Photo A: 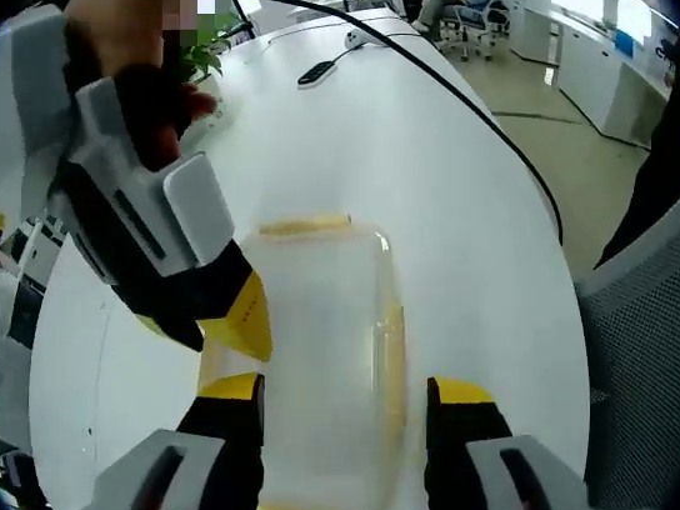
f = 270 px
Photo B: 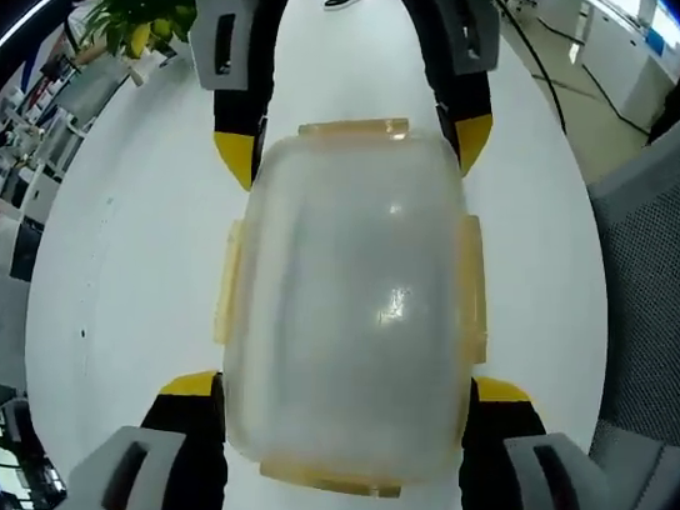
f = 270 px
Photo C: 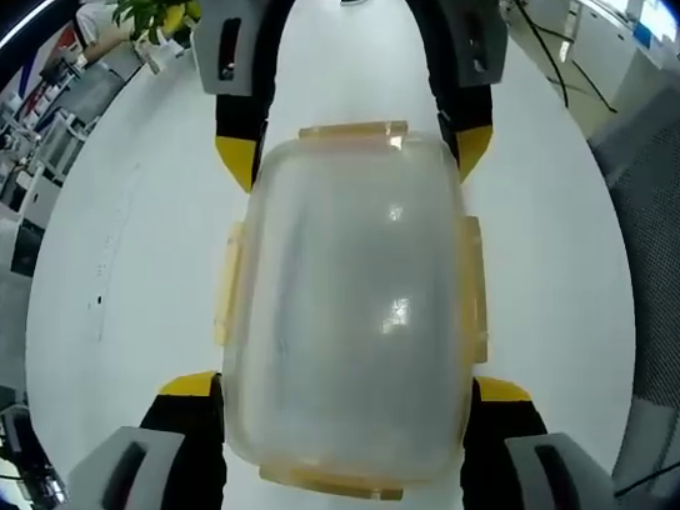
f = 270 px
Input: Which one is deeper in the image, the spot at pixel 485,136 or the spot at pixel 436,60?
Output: spot at pixel 485,136
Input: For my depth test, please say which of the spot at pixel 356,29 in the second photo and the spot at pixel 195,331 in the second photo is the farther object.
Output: spot at pixel 356,29 in the second photo
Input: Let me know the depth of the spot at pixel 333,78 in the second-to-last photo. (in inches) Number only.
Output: 10.4
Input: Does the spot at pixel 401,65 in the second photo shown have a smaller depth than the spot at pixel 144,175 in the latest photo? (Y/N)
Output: Y
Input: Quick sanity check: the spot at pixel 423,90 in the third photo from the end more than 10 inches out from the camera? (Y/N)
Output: Y
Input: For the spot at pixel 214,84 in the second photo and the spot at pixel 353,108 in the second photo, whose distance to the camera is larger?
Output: spot at pixel 353,108 in the second photo
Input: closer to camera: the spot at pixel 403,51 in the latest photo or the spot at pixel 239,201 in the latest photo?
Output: spot at pixel 239,201 in the latest photo
